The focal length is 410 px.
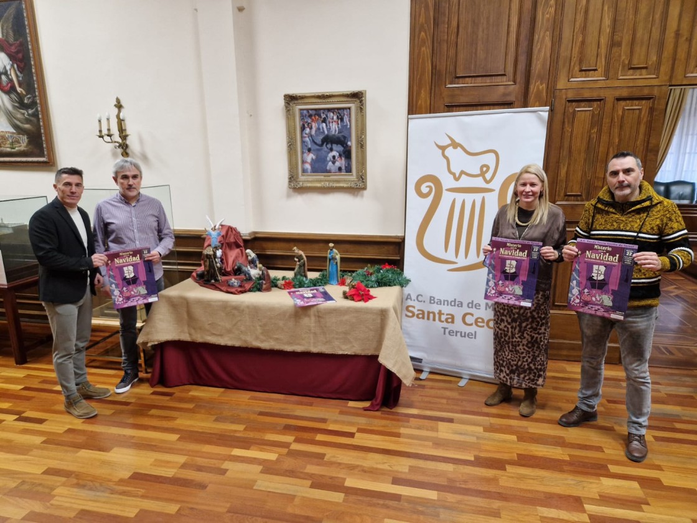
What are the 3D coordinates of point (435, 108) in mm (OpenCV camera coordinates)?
(676, -1195, 3211)

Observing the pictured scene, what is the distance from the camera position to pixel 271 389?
2902 millimetres

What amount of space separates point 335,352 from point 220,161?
6.34 feet

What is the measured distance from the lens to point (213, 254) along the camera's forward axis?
2957 mm

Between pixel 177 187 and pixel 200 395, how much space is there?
188cm

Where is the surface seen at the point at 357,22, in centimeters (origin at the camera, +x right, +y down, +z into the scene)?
(7, -185, 319)

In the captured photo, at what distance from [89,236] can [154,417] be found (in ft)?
4.01

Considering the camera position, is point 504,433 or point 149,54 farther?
point 149,54

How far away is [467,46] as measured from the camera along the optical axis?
10.1 ft

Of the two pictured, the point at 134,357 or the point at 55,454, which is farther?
the point at 134,357

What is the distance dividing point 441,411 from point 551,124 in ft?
7.30

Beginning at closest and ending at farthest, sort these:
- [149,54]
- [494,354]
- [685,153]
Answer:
1. [494,354]
2. [149,54]
3. [685,153]

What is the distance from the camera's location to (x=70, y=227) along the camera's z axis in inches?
95.6

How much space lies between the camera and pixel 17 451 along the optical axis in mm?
2318

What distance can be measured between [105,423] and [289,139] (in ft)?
8.03

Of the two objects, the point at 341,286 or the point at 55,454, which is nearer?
the point at 55,454

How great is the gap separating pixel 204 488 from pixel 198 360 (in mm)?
1090

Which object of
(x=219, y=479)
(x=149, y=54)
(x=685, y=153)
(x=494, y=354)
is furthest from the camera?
(x=685, y=153)

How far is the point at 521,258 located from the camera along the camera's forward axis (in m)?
2.35

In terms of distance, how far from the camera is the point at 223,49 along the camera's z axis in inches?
130

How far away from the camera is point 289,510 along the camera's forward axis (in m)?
1.91

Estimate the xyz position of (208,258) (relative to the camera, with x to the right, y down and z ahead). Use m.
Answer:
(-1.01, -0.02, 2.97)

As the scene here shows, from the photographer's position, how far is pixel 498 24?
2.98m
